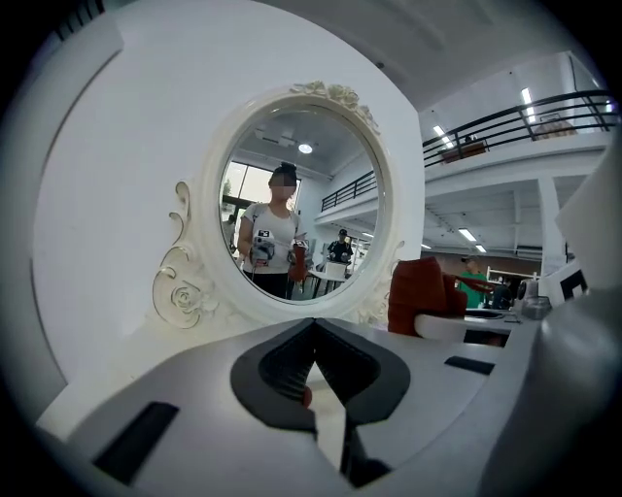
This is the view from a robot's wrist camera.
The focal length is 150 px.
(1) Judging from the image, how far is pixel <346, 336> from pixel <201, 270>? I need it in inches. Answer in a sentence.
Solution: The direct distance between pixel <346, 336> and pixel <201, 270> works out to 11.6 inches.
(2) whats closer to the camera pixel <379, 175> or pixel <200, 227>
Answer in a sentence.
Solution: Measured from the camera, the closer of pixel <379, 175> and pixel <200, 227> is pixel <200, 227>.
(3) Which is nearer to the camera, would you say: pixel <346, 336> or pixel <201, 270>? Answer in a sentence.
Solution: Of pixel <346, 336> and pixel <201, 270>, the camera is closer to pixel <346, 336>.
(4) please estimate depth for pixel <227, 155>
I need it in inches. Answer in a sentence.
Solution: Pixel <227, 155> appears at a camera distance of 10.2 inches.
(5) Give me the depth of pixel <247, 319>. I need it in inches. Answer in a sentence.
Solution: The range from the camera to pixel <247, 319> is 11.4 inches.
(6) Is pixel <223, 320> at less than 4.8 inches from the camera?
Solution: no
